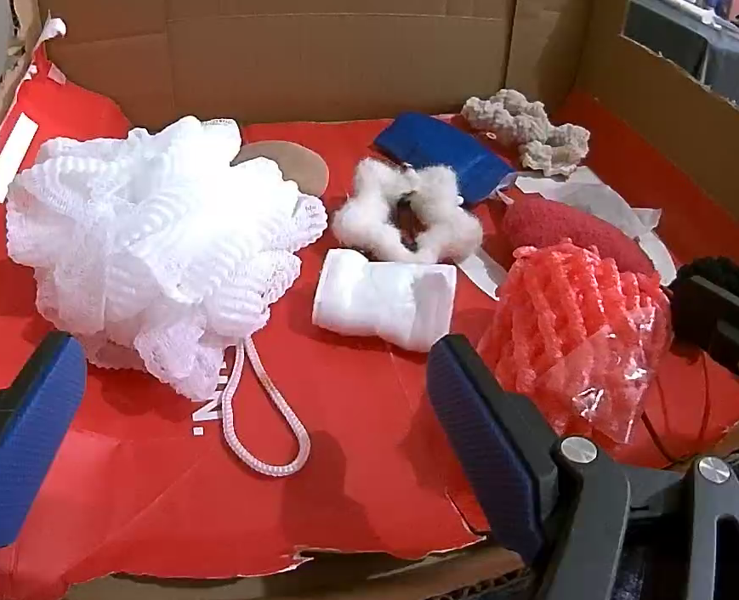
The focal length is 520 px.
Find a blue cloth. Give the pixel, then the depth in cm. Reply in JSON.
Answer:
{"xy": [437, 152], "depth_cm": 26.6}

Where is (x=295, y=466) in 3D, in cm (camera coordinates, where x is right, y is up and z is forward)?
(-1.9, -4.9, 14.6)

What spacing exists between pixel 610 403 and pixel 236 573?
0.314 ft

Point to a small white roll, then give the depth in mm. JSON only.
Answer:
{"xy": [382, 297], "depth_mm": 176}

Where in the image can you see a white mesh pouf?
(156, 237)

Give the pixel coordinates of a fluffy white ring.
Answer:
[407,212]

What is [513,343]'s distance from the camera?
5.72 inches

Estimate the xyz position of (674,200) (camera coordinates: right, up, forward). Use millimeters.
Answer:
(181, 46, 266)

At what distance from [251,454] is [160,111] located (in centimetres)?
20.6

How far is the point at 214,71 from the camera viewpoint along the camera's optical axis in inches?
10.10

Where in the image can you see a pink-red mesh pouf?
(577,331)

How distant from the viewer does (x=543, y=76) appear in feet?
1.053

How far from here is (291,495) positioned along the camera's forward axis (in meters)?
0.140

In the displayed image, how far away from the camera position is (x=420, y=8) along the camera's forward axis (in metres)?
0.266

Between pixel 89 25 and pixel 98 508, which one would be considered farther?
pixel 89 25

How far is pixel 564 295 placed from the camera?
0.466 feet

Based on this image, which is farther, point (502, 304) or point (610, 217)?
point (610, 217)

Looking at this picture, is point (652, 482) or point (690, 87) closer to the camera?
point (652, 482)

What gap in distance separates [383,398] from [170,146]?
0.102 meters

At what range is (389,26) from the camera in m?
0.269

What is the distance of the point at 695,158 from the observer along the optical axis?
10.03 inches
